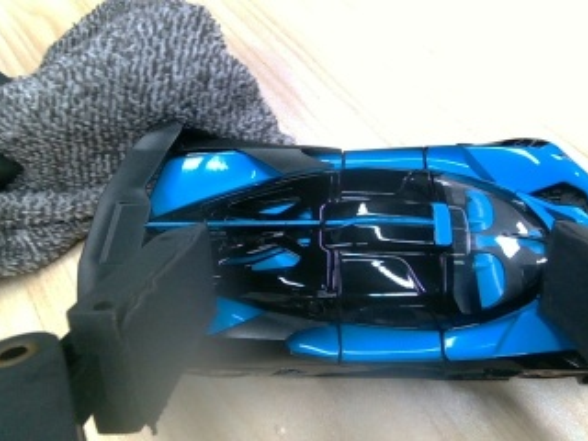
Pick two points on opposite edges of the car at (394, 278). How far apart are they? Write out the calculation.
Real size: about 6.3 cm
Endpoints: (393, 371), (397, 147)
Size in the image = sqrt((397 - 393)^2 + (371 - 147)^2) = 224 px
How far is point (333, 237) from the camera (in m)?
0.10
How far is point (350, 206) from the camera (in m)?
0.10
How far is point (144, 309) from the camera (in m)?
0.06
